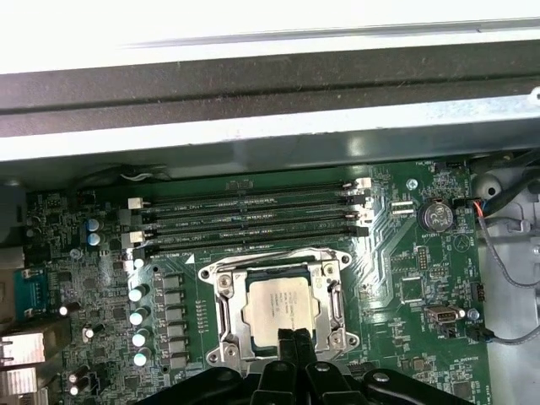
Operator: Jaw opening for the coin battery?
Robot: 2.4 centimeters.
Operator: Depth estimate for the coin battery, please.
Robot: 22.6 centimeters.
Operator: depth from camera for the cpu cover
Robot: 22.0 centimeters.
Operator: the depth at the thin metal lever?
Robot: 22.0 centimeters.
